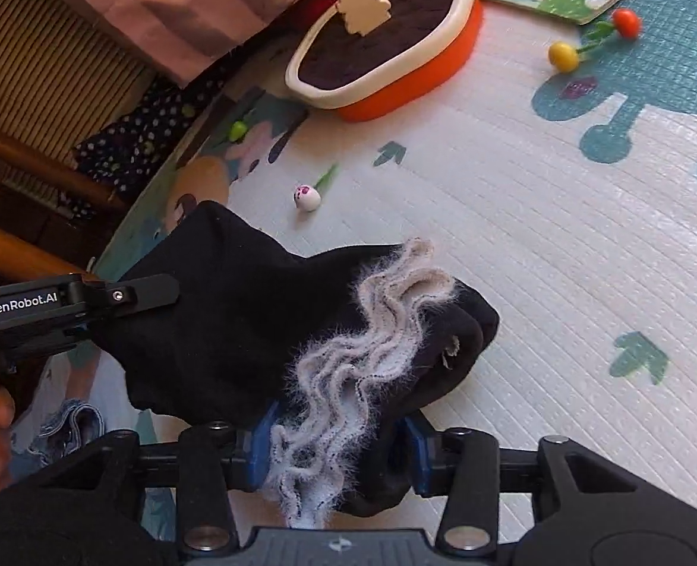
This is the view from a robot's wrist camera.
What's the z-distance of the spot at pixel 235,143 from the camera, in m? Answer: The depth is 0.460 meters.
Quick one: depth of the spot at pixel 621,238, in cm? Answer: It's about 18.1 centimeters away.
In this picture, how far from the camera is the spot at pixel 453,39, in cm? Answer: Close to 26.9 centimeters.
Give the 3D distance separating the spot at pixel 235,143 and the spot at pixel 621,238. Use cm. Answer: Close to 39.9 centimeters.
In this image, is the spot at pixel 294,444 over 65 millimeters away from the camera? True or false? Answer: true
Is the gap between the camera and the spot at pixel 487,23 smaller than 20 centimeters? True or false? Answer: false
